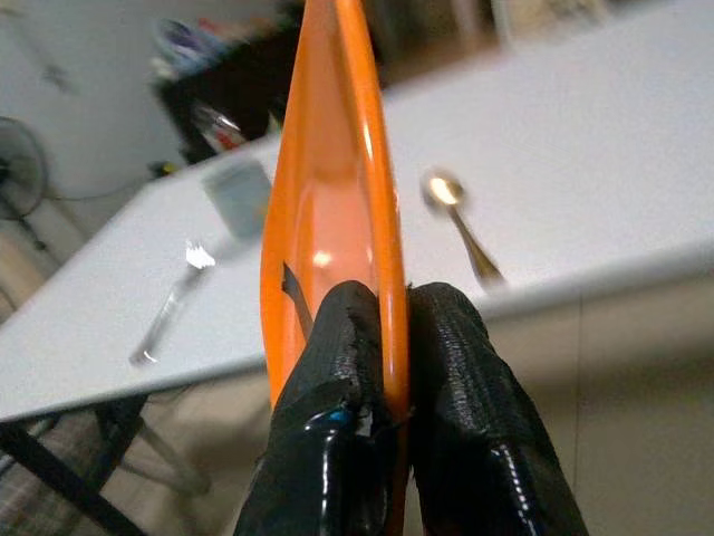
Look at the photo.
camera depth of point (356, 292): 8cm
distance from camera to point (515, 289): 33cm
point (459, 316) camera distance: 7cm
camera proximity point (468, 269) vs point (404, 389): Point (404, 389)
